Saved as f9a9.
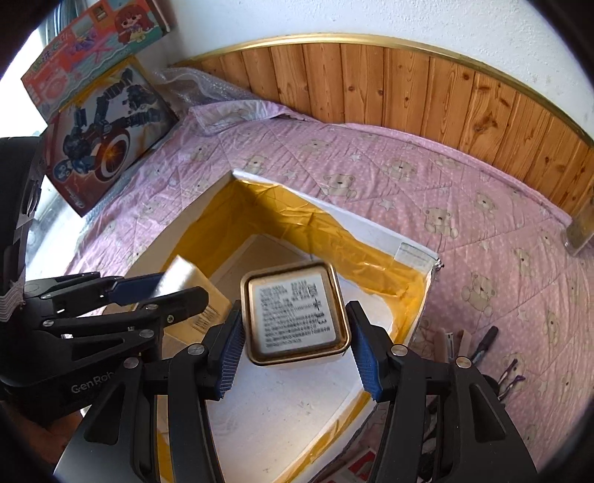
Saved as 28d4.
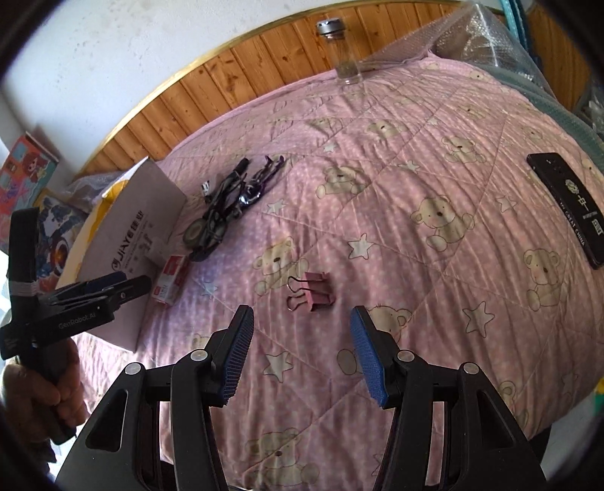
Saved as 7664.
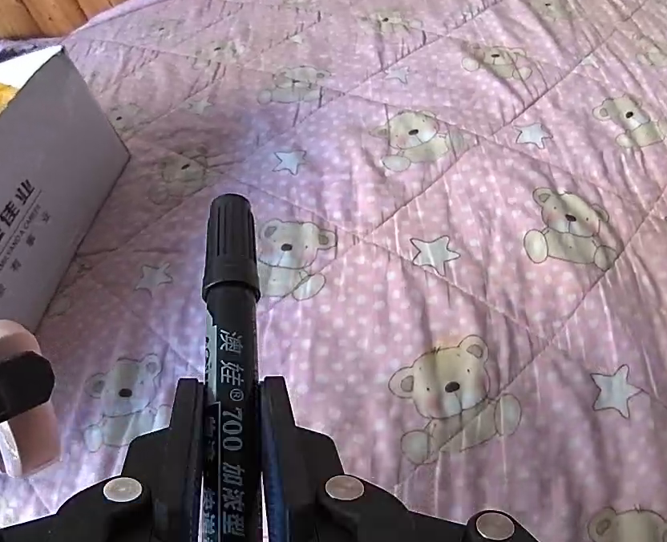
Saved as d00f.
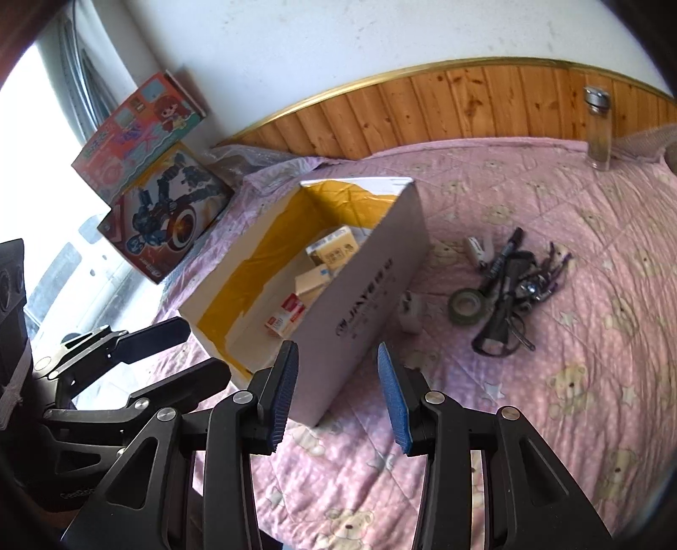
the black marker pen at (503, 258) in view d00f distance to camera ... 0.29 m
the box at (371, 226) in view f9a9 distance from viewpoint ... 0.17 m
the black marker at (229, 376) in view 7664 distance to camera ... 0.11 m
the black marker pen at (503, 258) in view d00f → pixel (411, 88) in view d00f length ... 0.49 m
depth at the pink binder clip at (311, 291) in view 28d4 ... 0.19 m
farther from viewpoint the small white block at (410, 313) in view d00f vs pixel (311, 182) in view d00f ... Pixel (311, 182) in view d00f
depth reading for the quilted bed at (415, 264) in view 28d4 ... 0.18 m
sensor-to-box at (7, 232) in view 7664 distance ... 0.26 m
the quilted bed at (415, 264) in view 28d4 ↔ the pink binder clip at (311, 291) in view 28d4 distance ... 0.09 m
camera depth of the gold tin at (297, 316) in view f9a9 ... 0.09 m
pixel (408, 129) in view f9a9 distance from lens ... 0.41 m
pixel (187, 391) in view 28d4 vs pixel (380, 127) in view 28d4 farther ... Pixel (380, 127) in view 28d4
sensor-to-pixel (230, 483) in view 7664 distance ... 0.10 m
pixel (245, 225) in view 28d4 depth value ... 0.29 m
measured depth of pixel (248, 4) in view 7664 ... 0.53 m
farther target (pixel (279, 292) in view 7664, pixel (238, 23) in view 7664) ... Pixel (238, 23) in view 7664
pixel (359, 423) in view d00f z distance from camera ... 0.25 m
